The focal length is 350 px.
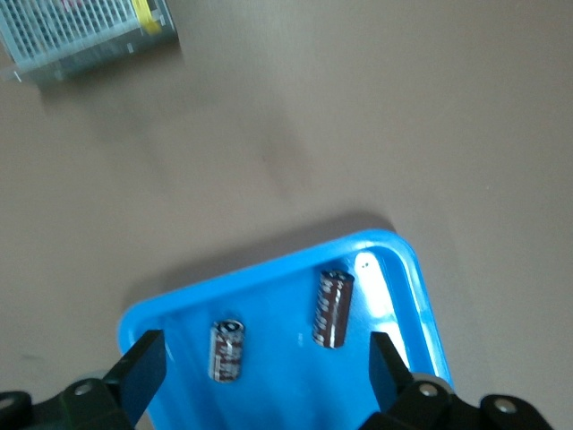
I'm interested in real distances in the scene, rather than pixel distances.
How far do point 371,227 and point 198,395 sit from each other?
22.9 cm

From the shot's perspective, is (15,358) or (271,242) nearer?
(271,242)

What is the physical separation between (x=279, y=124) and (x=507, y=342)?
288 mm

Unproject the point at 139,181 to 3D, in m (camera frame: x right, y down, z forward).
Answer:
(-0.132, -0.033, 0.303)

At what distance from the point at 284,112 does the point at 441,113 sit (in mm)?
132

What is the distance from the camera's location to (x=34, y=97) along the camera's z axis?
0.293 metres

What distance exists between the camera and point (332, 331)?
290 millimetres

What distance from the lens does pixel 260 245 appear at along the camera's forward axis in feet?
1.017

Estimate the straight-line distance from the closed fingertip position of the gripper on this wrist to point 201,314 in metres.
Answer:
0.173

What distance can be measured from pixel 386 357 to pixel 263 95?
0.232 m

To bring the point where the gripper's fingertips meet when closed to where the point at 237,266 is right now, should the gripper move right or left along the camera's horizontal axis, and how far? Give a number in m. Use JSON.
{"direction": "left", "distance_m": 0.036}

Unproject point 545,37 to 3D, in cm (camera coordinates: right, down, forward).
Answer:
(20.6, -14.6, 27.8)

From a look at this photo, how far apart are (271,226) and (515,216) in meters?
0.213

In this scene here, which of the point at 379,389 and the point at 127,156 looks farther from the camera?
the point at 127,156

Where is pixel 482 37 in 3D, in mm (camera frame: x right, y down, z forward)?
(156, -147, 279)

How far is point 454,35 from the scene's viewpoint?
0.279m

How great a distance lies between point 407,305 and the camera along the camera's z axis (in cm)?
29.4

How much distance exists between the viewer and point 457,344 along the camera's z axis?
1.053 feet

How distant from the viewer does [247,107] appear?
0.291 metres

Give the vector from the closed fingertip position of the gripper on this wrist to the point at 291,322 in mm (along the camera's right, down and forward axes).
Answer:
(12, 34, 155)

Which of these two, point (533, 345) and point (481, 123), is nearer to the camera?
point (481, 123)

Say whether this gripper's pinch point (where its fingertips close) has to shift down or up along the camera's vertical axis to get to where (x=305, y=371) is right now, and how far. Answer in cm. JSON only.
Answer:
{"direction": "down", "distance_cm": 8.2}

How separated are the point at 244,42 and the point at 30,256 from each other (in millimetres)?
272

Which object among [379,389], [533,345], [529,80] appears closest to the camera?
[379,389]

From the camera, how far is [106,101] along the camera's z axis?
292mm

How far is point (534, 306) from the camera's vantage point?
12.34 inches

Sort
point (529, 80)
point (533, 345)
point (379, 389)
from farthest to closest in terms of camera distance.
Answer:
point (533, 345) > point (529, 80) > point (379, 389)
